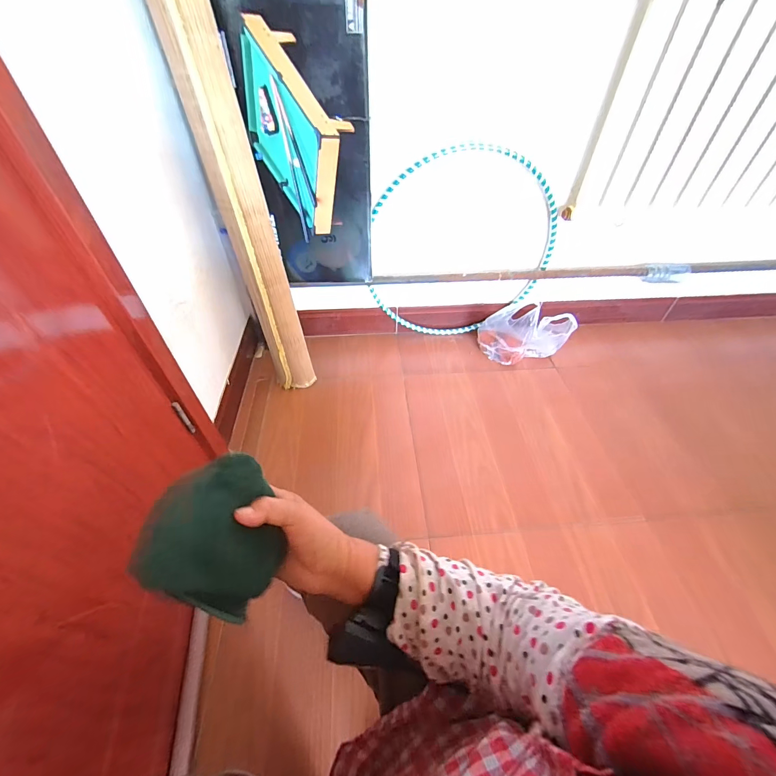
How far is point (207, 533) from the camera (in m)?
0.30
